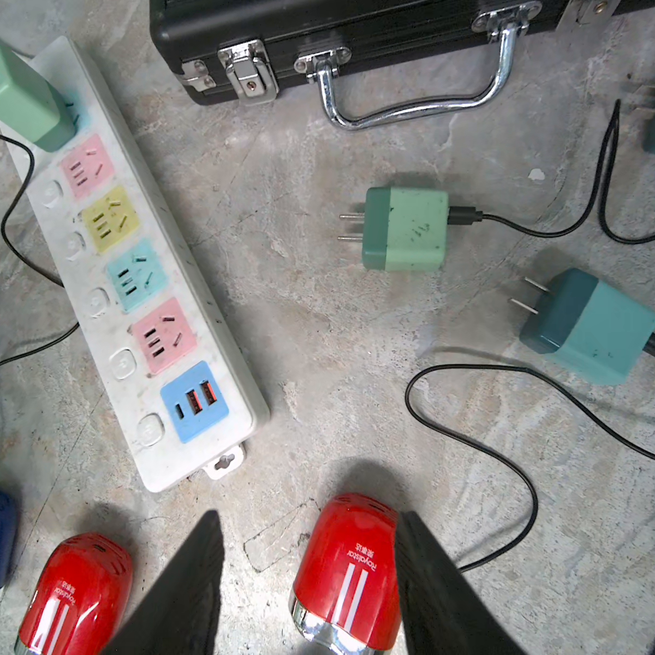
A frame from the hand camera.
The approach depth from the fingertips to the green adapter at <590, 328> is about 10.2 cm.
